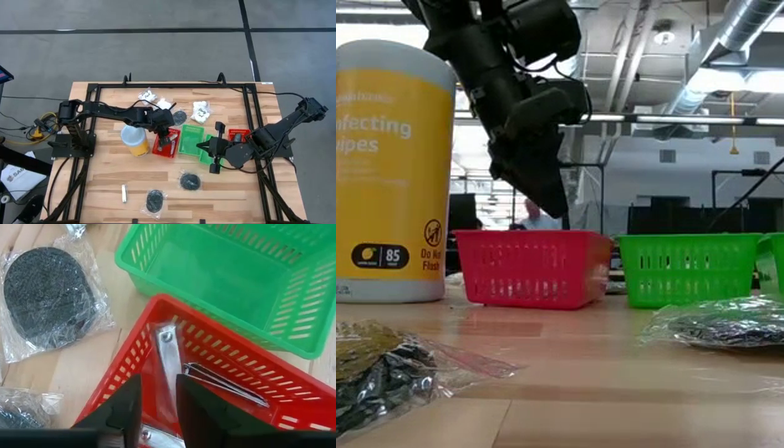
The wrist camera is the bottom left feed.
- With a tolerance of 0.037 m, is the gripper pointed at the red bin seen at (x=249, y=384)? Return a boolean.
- False
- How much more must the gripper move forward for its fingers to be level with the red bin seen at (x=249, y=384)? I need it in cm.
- Approx. 6.4 cm.
